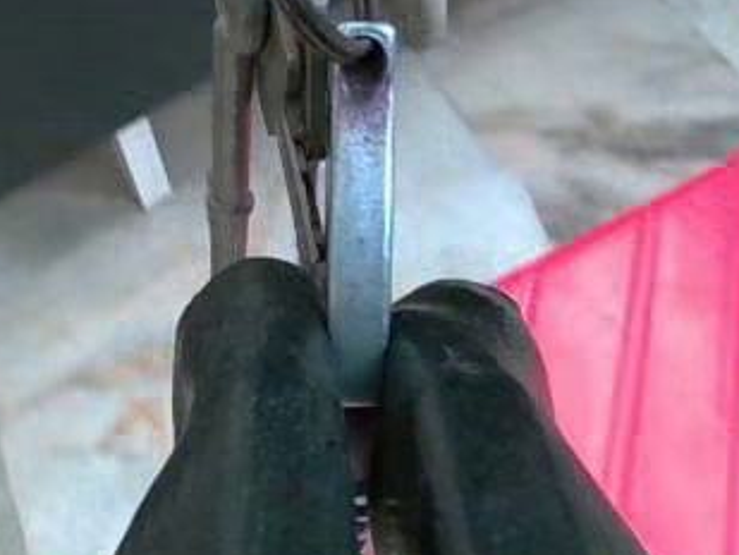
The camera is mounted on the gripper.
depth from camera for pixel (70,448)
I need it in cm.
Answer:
92.7 centimeters, roughly.
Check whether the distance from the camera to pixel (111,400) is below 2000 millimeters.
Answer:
yes
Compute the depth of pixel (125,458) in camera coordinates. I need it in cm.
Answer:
Its depth is about 92.0 centimeters.
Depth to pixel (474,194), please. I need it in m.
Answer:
It's roughly 1.085 meters from the lens.
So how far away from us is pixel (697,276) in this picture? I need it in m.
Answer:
The camera is 0.461 meters from pixel (697,276).
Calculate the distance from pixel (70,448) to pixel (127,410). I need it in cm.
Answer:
About 6.7 centimeters.
